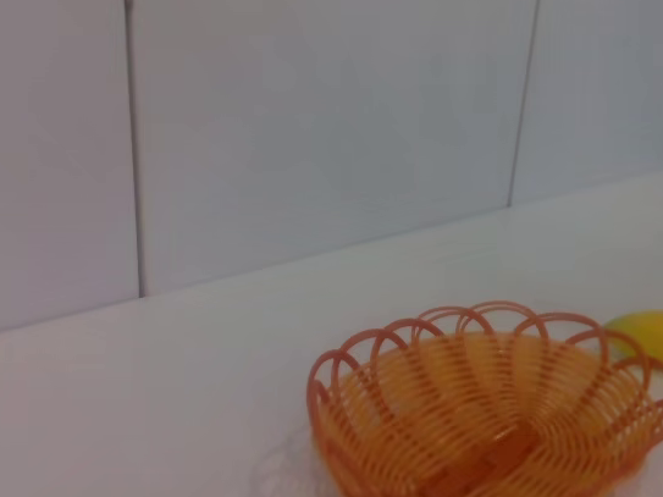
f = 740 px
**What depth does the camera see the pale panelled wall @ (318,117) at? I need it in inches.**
About 20.9 in

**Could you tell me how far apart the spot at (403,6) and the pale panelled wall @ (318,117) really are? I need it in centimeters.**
About 10.5 cm

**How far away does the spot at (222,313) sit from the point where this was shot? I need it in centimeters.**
About 47.5 cm

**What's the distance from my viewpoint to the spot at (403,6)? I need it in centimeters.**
About 54.6 cm

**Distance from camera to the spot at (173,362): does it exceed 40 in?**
No

